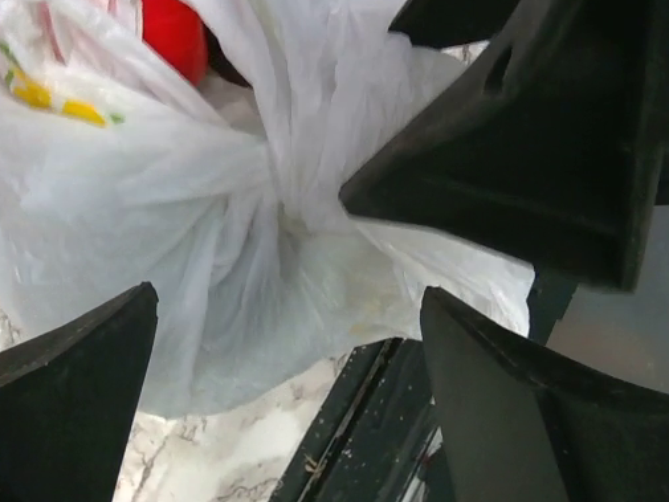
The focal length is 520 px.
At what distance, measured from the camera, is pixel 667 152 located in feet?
0.288

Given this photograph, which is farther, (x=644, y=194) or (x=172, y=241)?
(x=172, y=241)

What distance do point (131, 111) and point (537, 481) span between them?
153 mm

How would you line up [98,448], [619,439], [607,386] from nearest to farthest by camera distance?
[619,439] < [607,386] < [98,448]

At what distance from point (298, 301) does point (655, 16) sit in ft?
0.497

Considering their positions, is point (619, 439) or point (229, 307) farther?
point (229, 307)

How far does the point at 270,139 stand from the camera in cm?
17.5

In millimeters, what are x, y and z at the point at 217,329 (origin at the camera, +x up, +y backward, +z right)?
(-29, -191, -43)

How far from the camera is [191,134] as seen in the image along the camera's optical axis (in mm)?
167

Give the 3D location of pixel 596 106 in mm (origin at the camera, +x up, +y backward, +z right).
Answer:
(26, -95, 47)

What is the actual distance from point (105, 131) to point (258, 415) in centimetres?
21.9

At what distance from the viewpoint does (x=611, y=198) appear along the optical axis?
0.369 ft

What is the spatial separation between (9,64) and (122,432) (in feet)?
0.410

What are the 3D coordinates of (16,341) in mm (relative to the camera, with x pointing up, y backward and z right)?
(-48, -268, -169)

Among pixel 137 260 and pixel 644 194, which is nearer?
pixel 644 194

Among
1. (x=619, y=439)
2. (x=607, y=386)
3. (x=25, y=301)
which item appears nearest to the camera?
(x=619, y=439)

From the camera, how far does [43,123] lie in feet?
0.548

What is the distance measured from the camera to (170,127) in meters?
0.167

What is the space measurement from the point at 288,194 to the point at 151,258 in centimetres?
5.2

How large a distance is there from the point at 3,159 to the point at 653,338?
53.1cm

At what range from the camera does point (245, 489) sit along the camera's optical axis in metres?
0.326

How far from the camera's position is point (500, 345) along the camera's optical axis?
105 mm

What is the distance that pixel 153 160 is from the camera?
0.165m
